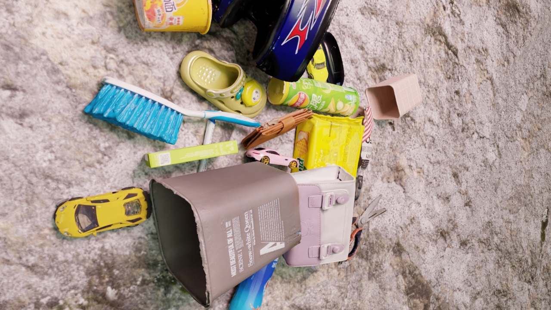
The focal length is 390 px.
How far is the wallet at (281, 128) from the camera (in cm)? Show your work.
Edge pixels: (241, 143), (312, 111)
Actual size ~ 16.2 cm
Apparent size = sqrt((312 - 241)**2 + (143 - 111)**2) = 78 px
Distance from the camera = focal length * actual size / apparent size = 390 * 16.2 / 78 = 81.0 cm
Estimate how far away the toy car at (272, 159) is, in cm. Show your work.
Edge pixels: (246, 151), (298, 165)
Actual size ~ 11.6 cm
Apparent size = sqrt((298 - 246)**2 + (165 - 151)**2) = 54 px
Distance from the camera = focal length * actual size / apparent size = 390 * 11.6 / 54 = 83.8 cm
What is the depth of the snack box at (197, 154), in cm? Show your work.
Edge pixels: (145, 161), (237, 147)
Actual size ~ 17.0 cm
Apparent size = sqrt((237 - 145)**2 + (161 - 147)**2) = 93 px
Distance from the camera = focal length * actual size / apparent size = 390 * 17.0 / 93 = 71.3 cm
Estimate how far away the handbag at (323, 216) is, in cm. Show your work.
Edge pixels: (325, 166), (316, 265)
Actual size ~ 21.0 cm
Apparent size = sqrt((325 - 316)**2 + (265 - 166)**2) = 99 px
Distance from the camera = focal length * actual size / apparent size = 390 * 21.0 / 99 = 82.7 cm
